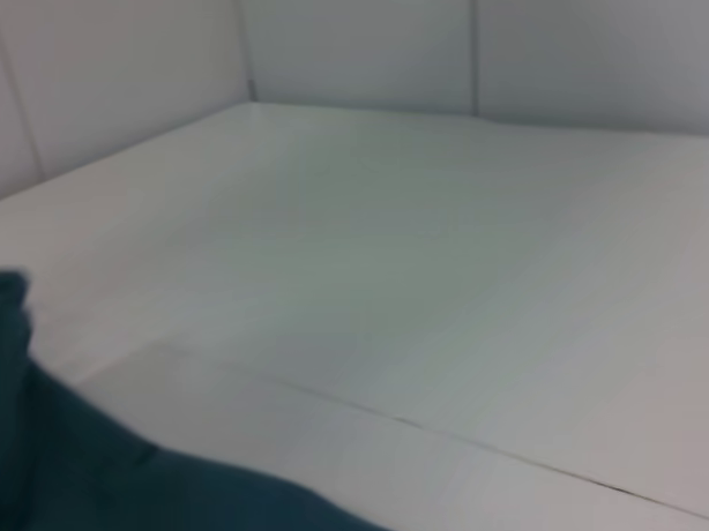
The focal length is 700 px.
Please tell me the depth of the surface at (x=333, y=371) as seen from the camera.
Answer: 438mm
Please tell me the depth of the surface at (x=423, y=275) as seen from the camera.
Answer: 549mm
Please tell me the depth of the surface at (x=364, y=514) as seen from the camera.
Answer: 327mm
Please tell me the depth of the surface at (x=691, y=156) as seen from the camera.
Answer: 736mm
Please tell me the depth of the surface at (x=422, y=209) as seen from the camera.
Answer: 675mm
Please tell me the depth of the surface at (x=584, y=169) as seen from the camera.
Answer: 733mm
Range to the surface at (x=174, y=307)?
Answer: 535mm
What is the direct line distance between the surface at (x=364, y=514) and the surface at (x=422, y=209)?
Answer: 392mm
